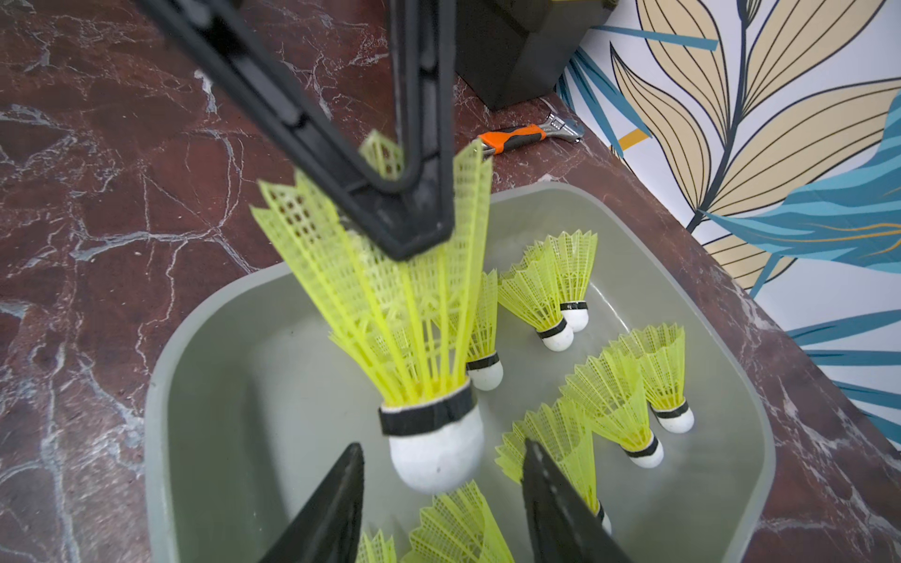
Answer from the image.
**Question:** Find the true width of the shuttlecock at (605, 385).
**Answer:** 41 mm

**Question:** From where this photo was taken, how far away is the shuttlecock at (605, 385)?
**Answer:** 263 mm

